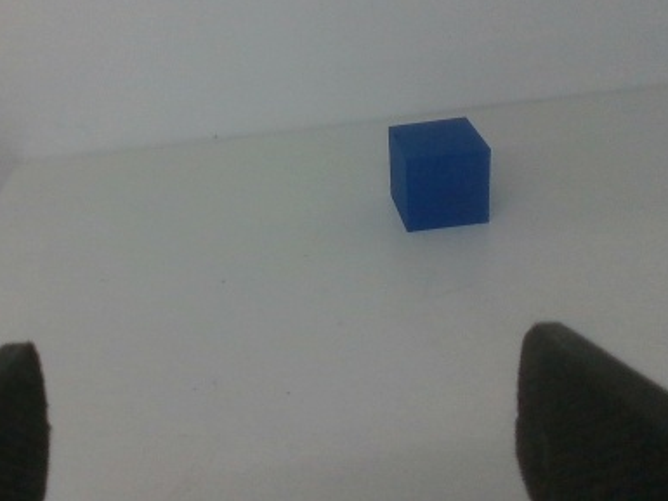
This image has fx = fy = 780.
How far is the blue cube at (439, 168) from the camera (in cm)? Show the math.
Real size ≈ 6.7 cm
Endpoints: (434, 122), (447, 226)
Size in pixels = √((447 - 434)² + (226 - 122)²) = 105 px
Distance from the camera = focal length · real size / size in pixels = 780 · 6.7 / 105 = 49.8 cm
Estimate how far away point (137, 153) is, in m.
0.665
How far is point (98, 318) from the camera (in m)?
0.454
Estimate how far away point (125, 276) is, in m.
0.491
